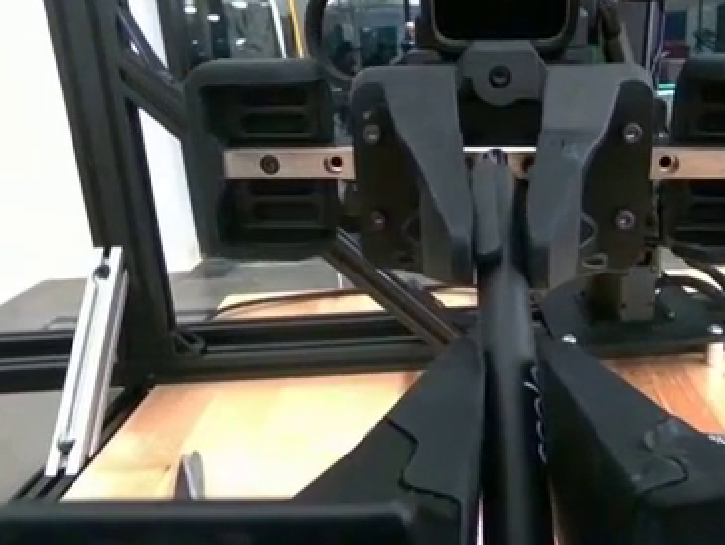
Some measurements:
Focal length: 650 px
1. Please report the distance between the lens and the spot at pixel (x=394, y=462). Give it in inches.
2.5 in
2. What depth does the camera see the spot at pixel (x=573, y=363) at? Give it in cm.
9.0 cm
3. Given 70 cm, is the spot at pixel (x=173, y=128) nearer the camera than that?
yes
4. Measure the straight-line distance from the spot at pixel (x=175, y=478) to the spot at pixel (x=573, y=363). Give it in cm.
34.4 cm
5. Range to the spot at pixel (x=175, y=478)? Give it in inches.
15.3 in
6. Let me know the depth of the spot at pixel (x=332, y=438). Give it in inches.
16.1 in
